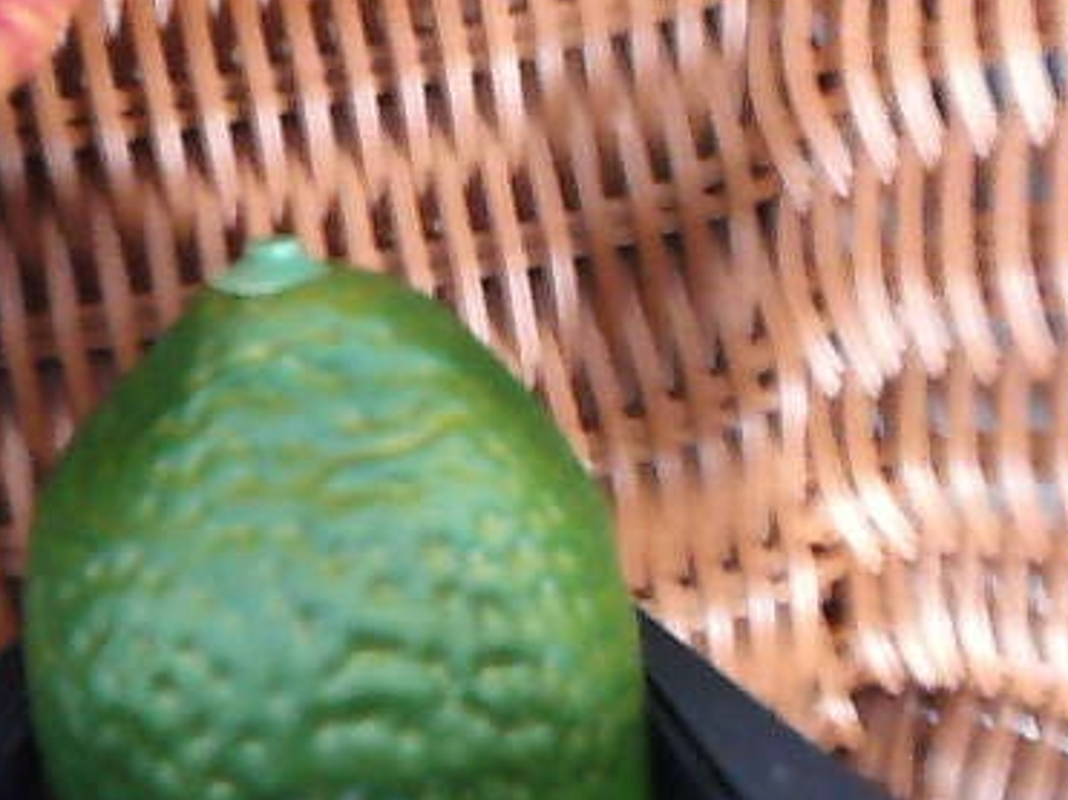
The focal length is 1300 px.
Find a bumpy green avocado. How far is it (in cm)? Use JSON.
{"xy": [344, 671], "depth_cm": 8.3}
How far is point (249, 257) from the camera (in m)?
0.108
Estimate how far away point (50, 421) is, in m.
0.144
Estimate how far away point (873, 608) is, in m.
0.150
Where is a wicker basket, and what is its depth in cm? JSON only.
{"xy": [905, 208], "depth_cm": 13.1}
